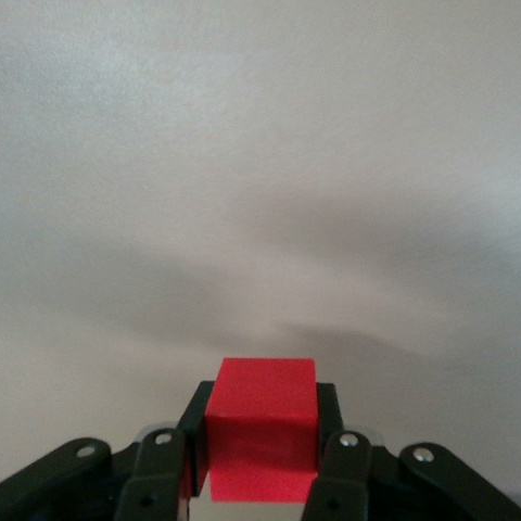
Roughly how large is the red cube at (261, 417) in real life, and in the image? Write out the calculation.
Actual span ≈ 4.6 cm
Edge pixels: (261, 358), (261, 500)
Span in pixels = 500 - 358 = 142 px
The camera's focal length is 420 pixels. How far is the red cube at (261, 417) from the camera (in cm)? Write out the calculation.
Depth = focal length × actual span / span in pixels = 420 × 4.6 / 142 = 13.6 cm
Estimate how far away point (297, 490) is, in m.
0.13
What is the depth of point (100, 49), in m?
0.19
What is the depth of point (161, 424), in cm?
22.7
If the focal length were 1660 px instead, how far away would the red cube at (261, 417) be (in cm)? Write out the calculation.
Depth = focal length × actual span / span in pixels = 1660 × 4.6 / 142 = 53.8 cm
